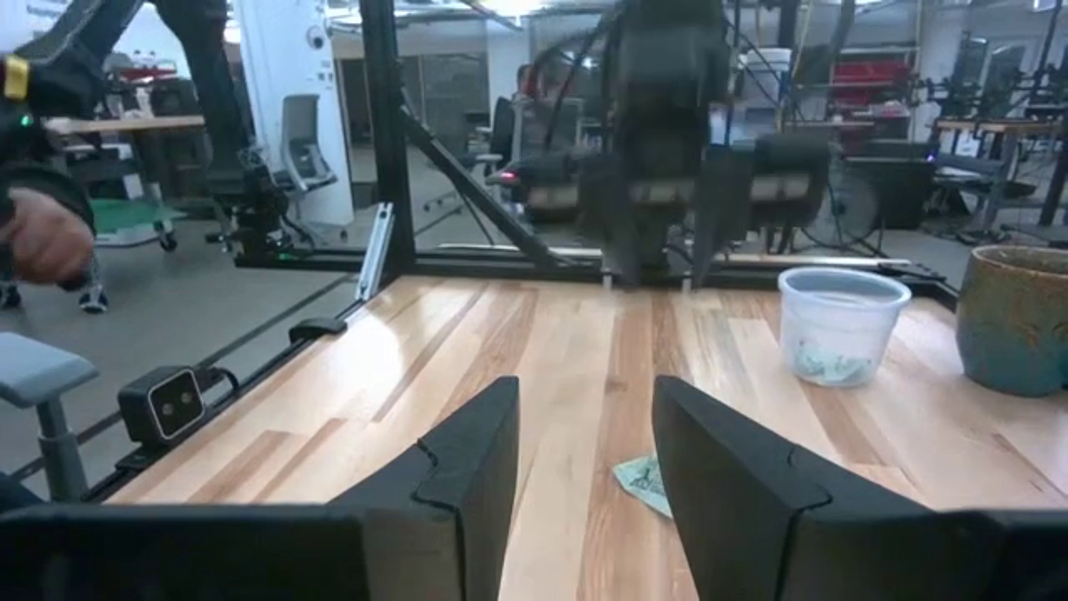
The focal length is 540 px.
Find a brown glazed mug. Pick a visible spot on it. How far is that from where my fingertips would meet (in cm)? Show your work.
Where the fingertips would meet: pixel (586, 395), depth ≈ 10.9 cm
Brown glazed mug: pixel (1013, 291), depth ≈ 44.7 cm
Ahead = object depth - fingertip depth = 44.7 - 10.9 = 33.8 cm
Right of the fingertips ≈ 38.9 cm
Down from the fingertips ≈ -2.8 cm
Total distance = √(ahead² + right² + down²) = √(33.8² + 38.9² + (-2.8)²) = 51.6 cm
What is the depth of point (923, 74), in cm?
346.7
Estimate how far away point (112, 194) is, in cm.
361.6
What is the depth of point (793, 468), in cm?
6.8
